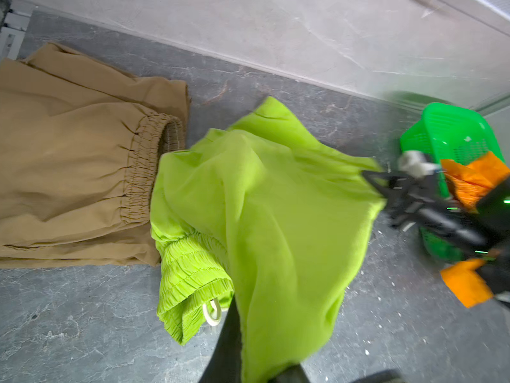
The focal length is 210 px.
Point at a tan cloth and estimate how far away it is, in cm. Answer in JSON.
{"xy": [67, 128], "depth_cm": 30.5}
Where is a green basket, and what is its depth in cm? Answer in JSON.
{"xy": [452, 133], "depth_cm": 59.4}
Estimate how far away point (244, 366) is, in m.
0.065
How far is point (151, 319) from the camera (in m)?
0.317
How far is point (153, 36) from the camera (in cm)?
43.0
